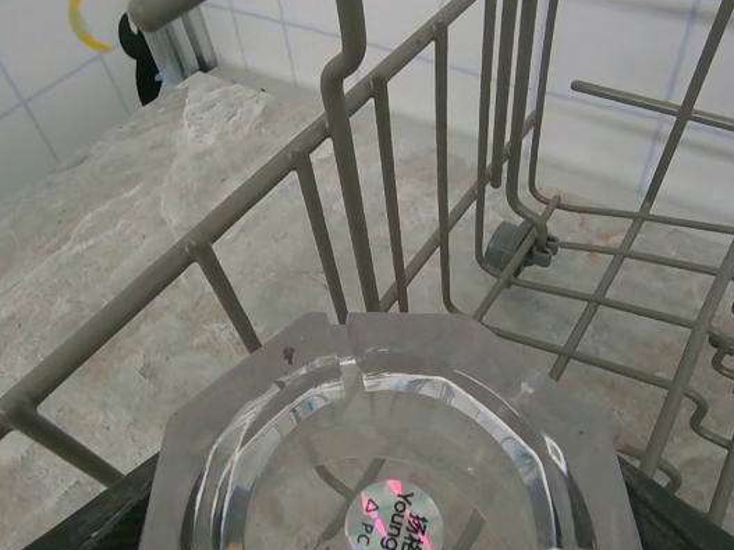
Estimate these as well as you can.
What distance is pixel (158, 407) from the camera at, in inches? Somewhere near 11 inches.
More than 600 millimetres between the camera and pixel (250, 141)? No
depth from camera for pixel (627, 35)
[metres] Approximately 0.29 metres.
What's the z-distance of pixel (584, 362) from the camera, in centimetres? Roughly 25 centimetres.
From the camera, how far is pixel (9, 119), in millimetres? About 429 millimetres from the camera.
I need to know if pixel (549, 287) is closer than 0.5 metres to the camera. Yes
